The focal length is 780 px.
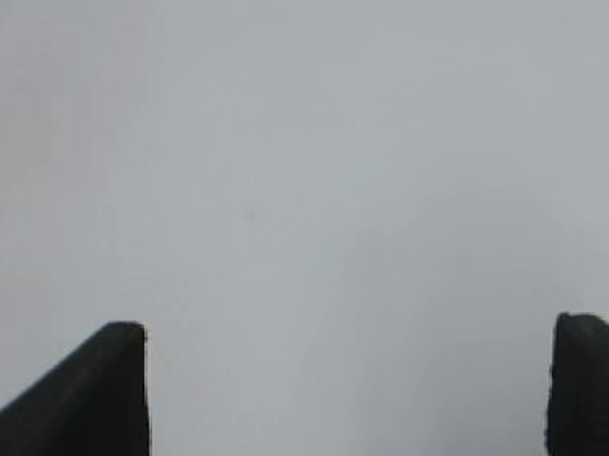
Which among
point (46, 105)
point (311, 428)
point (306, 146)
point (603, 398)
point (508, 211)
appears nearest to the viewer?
point (603, 398)

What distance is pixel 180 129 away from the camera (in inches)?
19.48

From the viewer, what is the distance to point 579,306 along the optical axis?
385 millimetres

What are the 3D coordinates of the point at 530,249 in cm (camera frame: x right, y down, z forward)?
(12.0, 1.1, 40.8)

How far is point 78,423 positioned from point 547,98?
42.4 cm

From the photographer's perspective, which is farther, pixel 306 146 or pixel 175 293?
pixel 306 146

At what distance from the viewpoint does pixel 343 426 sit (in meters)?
0.37

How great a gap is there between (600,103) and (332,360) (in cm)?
22.8

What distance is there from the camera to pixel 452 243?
0.42m

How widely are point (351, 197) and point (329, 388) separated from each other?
11.7 centimetres

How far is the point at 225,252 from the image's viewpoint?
43.5 centimetres

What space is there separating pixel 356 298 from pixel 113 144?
7.55 inches

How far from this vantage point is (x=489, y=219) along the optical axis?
0.42 meters

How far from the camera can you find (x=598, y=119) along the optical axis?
452 millimetres

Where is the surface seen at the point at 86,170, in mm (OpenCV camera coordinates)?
(-132, -35, 485)

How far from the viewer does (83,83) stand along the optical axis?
53.1cm

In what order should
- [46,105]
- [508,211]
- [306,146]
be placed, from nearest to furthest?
[508,211]
[306,146]
[46,105]

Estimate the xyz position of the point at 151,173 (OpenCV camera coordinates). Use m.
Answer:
(-0.092, -0.033, 0.476)

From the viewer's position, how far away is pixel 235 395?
38.6 centimetres

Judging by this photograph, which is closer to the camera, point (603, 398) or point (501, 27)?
point (603, 398)

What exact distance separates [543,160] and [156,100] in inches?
9.77

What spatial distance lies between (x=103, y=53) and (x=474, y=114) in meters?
0.26

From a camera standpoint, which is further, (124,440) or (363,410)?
(363,410)
